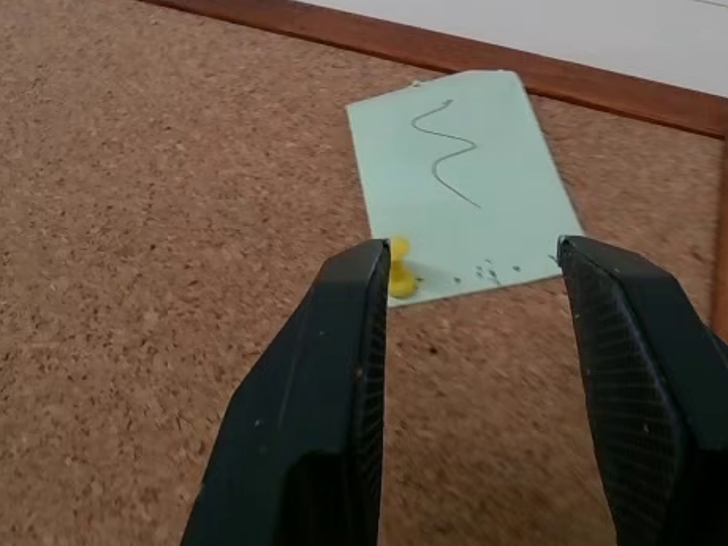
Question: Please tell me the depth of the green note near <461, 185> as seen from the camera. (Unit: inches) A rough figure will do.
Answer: It's about 6 in away.

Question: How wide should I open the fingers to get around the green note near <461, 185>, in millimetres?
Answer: roughly 53 mm

